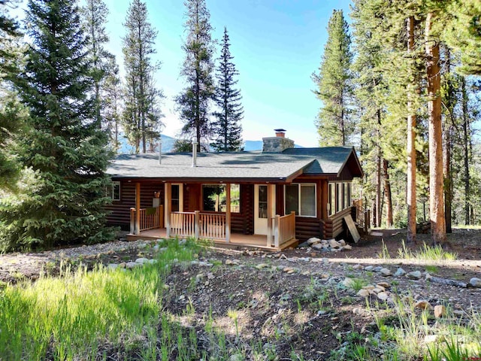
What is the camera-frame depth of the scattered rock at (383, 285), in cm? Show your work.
Opposite edges: (377, 282), (389, 288)
True size across the view: about 20.5 cm
Size in pixels = sqrt((389 - 377)^2 + (288 - 282)^2) = 13 px
Focal length: about 290 px
Distance from the camera = focal length * true size / size in pixels = 290 * 20.5 / 13 = 457.3 cm
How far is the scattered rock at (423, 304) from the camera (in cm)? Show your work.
Opposite edges: (414, 305), (431, 305)
True size across the view: about 19.8 cm
Size in pixels = 431 - 414 = 17 px
Distance from the camera = focal length * true size / size in pixels = 290 * 19.8 / 17 = 337.8 cm
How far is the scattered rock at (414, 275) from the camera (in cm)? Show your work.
Opposite edges: (406, 275), (422, 275)
True size across the view: about 28.3 cm
Size in pixels = 422 - 406 = 16 px
Distance from the camera = focal length * true size / size in pixels = 290 * 28.3 / 16 = 512.9 cm
